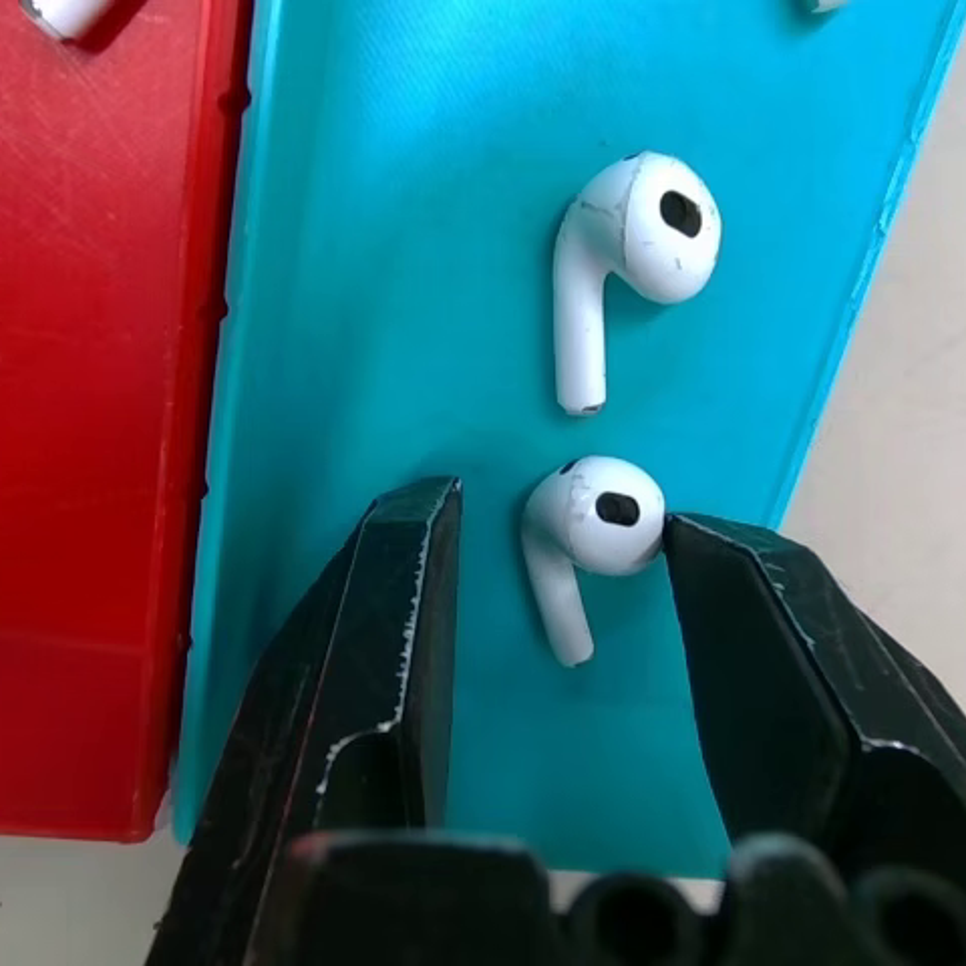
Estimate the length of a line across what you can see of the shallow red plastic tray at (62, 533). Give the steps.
Actual size ≈ 8.4 cm
Opposite edges: (62, 41), (62, 836)
Apparent size = 836 − 41 = 795 px
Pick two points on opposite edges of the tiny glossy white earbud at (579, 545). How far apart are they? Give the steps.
Actual size ≈ 2.3 cm
Opposite edges: (539, 608), (632, 465)
Apparent size = √((632 − 539)² + (608 − 465)²) = 171 px
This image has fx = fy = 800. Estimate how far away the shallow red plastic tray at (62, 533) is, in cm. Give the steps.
Distance = focal length × actual size ÷ apparent size = 800 × 8.4 ÷ 795 = 8.5 cm
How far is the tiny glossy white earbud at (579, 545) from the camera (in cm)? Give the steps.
Distance = focal length × actual size ÷ apparent size = 800 × 2.3 ÷ 171 = 10.8 cm
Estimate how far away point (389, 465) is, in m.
0.11
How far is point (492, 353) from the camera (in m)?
0.10
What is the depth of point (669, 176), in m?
0.09
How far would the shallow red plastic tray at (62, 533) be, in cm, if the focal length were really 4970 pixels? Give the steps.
Distance = focal length × actual size ÷ apparent size = 4970 × 8.4 ÷ 795 = 52.5 cm
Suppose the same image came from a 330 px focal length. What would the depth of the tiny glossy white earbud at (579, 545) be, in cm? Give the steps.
Distance = focal length × actual size ÷ apparent size = 330 × 2.3 ÷ 171 = 4.4 cm
